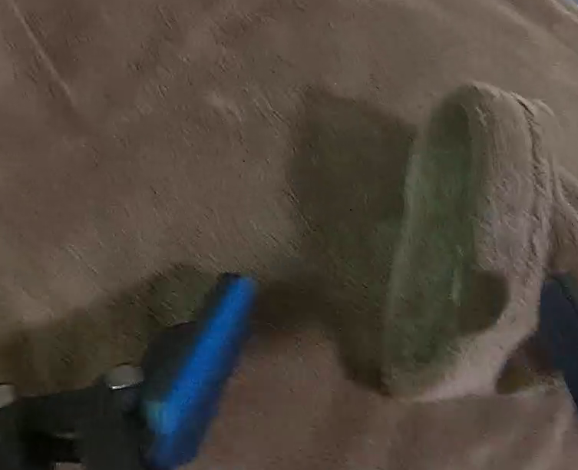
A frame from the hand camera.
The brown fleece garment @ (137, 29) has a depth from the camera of 13 centimeters.
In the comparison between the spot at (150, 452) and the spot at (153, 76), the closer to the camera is the spot at (150, 452).
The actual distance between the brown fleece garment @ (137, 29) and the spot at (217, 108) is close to 3 centimeters.
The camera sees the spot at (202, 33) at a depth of 14 centimeters.
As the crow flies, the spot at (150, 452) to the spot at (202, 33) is 12 centimeters.
